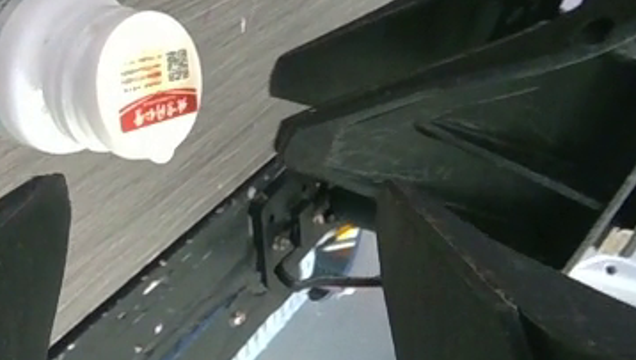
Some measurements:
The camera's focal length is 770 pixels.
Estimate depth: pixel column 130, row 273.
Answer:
39.0 cm
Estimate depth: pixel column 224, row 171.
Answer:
44.6 cm
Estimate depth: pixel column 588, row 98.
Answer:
20.1 cm
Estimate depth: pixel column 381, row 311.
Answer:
73.5 cm
